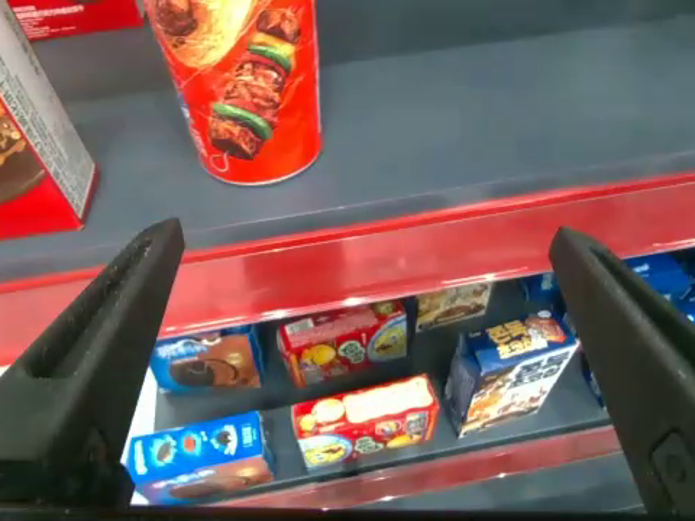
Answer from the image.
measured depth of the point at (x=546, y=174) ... 23.2 cm
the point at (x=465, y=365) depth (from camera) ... 46.6 cm
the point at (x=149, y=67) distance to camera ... 31.0 cm
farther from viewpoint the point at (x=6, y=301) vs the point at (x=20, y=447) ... the point at (x=6, y=301)
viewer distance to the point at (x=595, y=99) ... 27.4 cm
